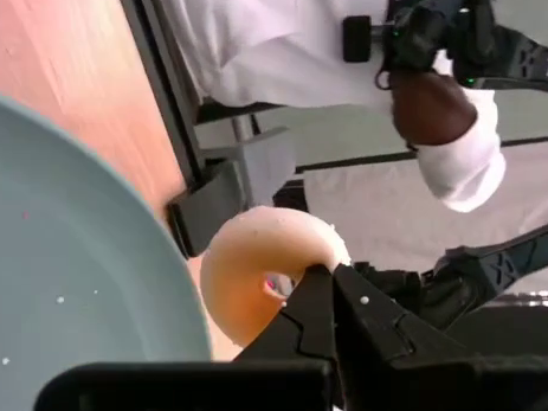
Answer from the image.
The distance between the lens and the pale orange donut near (262, 270) is 0.107 m.
The camera is separated from pixel (66, 291) by 0.114 m.
Measured from the camera, pixel (361, 236) is 1.982 m away.
Pixel (143, 134) is at a depth of 0.149 m.
Of the two, pixel (393, 346) and pixel (504, 40), the one nearest the camera is pixel (393, 346).
The depth of pixel (92, 236) is 0.124 m.
